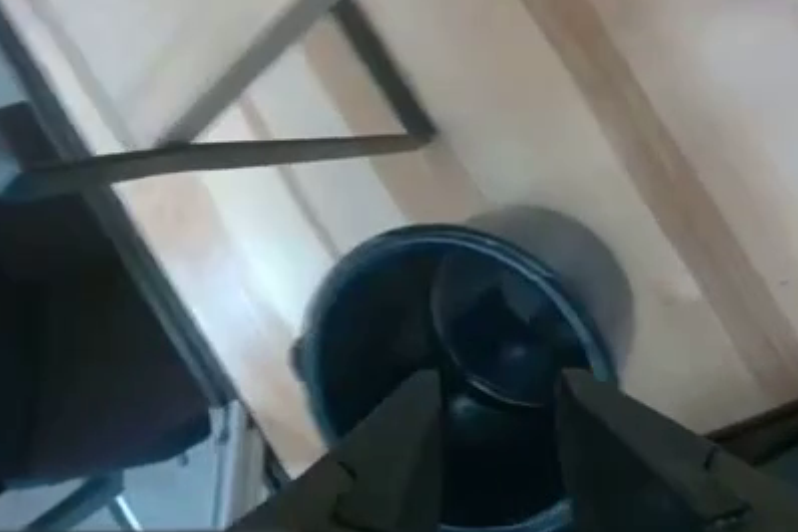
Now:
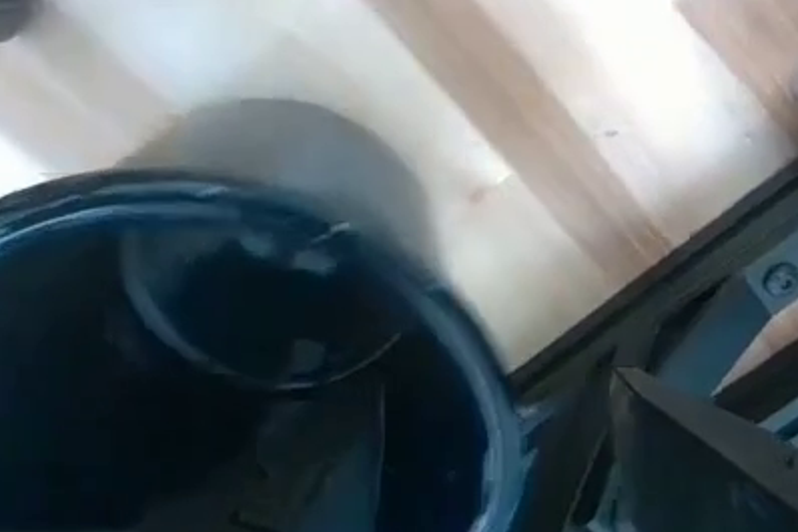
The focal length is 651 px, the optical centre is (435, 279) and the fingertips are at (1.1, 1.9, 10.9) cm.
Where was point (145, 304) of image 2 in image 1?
[435, 311]
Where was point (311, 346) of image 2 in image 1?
[523, 373]
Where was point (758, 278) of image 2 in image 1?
out of view
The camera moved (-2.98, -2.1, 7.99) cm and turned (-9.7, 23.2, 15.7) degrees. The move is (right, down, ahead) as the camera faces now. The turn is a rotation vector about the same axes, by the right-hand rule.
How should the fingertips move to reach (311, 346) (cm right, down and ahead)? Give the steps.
In image 1: (523, 373)
Lens distortion: small
Without the rotation = (523, 373) rotated by (9.7, -23.2, -15.7) degrees = (265, 272)
Disparity in y = 272 - 346 = -74 px
Pixels from centre = 272 - 279 = -7 px
Depth = (focal length * move down - pixels from centre * move ahead) / disparity = (651 * (-2.1) - (-7) * 7.99) / (-74) = (-1367.1 - (-55.93)) / (-74) = -1311.17 / (-74) = 17.7 cm
Right of the camera = (x - centre x) * depth / focal length = (311 - 435) * 17.7 / 651 = -3.4 cm
Down from the camera = (y - centre y) * depth / focal length = (346 - 279) * 17.7 / 651 = 1.8 cm
Offset = (right, down, depth) - fingertips = (-3.4, 1.8, 17.7) - (1.1, 1.9, 10.9) = (-4.5, -0.1, 6.8) cm
Between the fingers? no
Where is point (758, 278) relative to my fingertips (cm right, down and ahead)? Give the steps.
In image 1: out of view, so can't triangulate
Estimated depth: about 16.4 cm
Right of the camera = (x - centre x) * depth / focal length = (758 - 435) * 16.4 / 651 = 8.1 cm
Down from the camera = (y - centre y) * depth / focal length = (278 - 279) * 16.4 / 651 = 0.0 cm
Offset = (right, down, depth) - fingertips = (8.1, 0.0, 16.4) - (1.1, 1.9, 10.9) = (7.0, -1.9, 5.5) cm
Between the fingers? no
